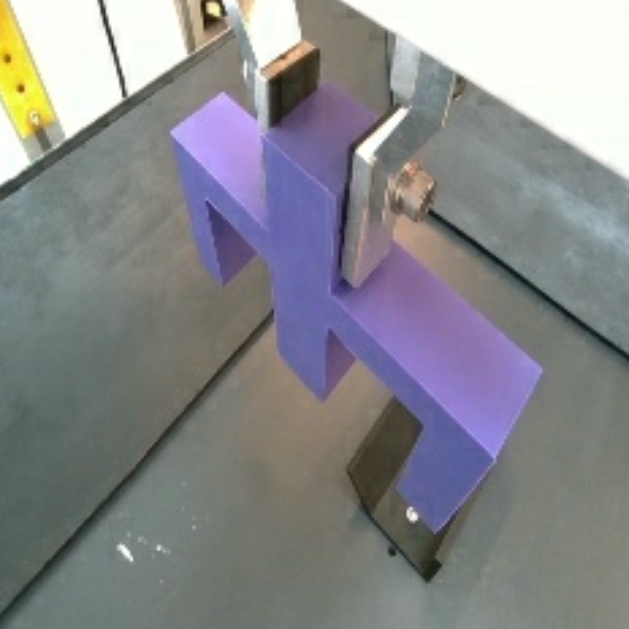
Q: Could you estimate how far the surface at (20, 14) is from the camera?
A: 13.4 inches
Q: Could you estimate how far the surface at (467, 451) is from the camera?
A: 5.5 inches
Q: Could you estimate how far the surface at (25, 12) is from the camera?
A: 13.4 inches
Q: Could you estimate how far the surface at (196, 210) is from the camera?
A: 8.5 inches
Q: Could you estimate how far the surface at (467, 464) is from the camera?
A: 5.6 inches
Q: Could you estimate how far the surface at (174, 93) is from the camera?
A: 16.0 inches
